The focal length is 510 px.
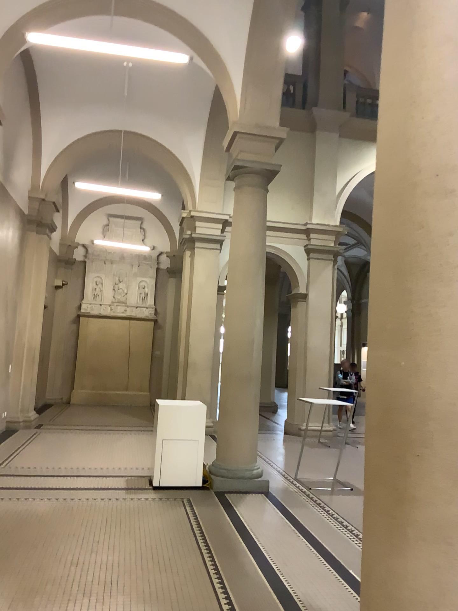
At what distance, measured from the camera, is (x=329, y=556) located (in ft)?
13.6

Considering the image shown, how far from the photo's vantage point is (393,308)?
2.52m

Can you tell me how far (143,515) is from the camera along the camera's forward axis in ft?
15.7

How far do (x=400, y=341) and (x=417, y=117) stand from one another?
44.6 inches

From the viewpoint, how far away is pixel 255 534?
4504 mm

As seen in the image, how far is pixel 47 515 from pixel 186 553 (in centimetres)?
139

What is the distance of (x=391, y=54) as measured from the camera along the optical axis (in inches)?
106

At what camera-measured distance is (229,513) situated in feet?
16.3

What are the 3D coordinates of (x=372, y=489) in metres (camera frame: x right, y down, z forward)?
(0.69, 0.92, 2.44)

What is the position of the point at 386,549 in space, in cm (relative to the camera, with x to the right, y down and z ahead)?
(74, 116, 236)

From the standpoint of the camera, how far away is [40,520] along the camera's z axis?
447cm

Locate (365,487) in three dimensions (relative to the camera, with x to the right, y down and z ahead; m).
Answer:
(0.67, 0.92, 2.48)

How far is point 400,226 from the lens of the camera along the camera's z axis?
2.54 m

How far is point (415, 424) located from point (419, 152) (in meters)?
1.33

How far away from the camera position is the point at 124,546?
13.5 ft
